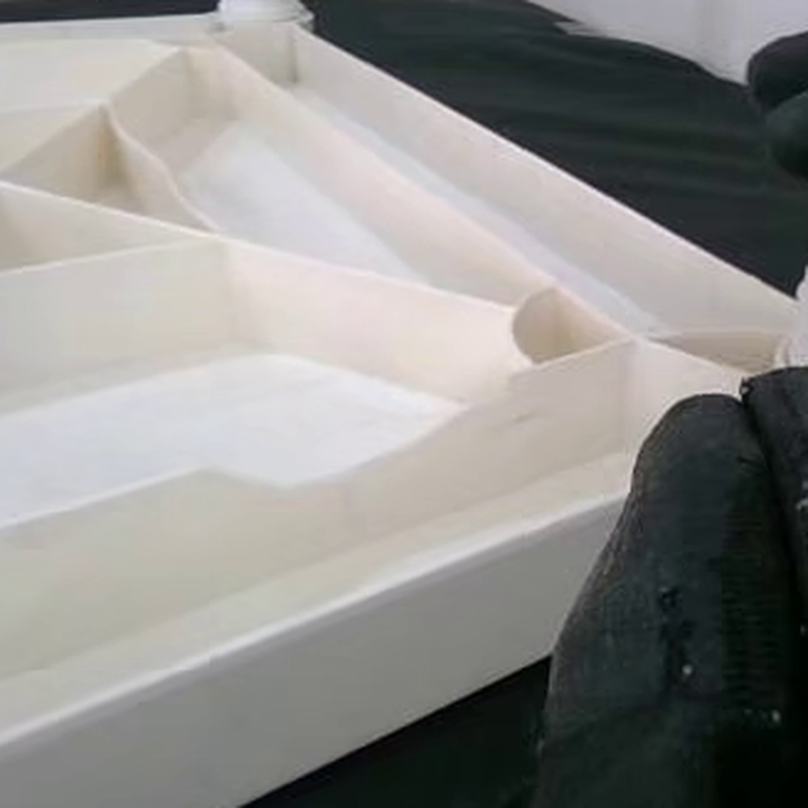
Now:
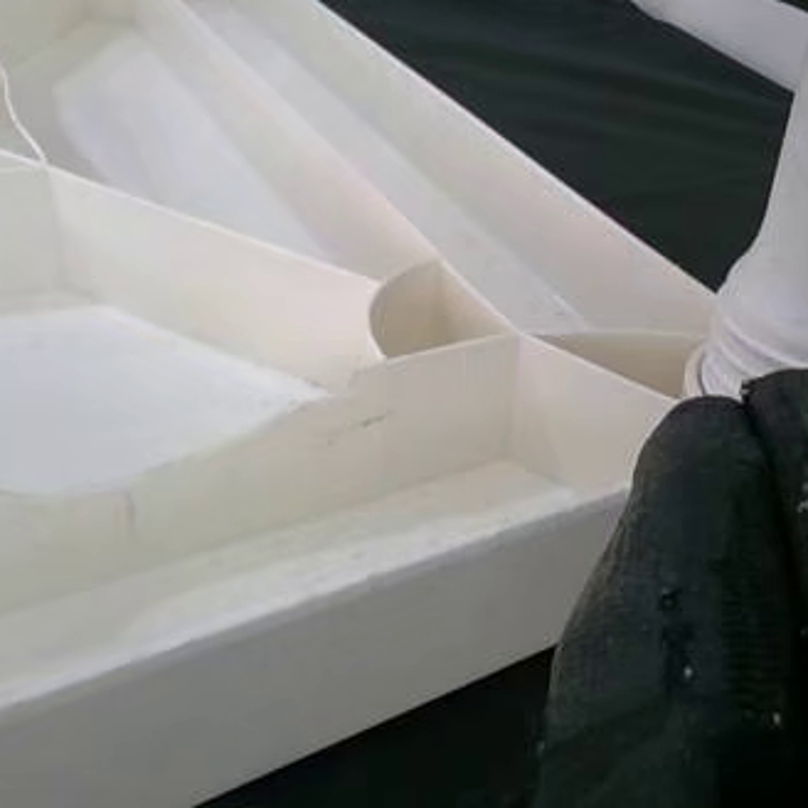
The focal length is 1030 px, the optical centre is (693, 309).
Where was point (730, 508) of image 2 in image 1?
on the gripper
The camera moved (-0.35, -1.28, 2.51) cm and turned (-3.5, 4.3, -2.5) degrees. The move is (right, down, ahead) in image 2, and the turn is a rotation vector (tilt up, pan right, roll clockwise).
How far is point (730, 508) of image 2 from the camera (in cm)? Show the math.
Same point in image 1: it moves with the camera, so can't triangulate
Depth ~ 7.3 cm
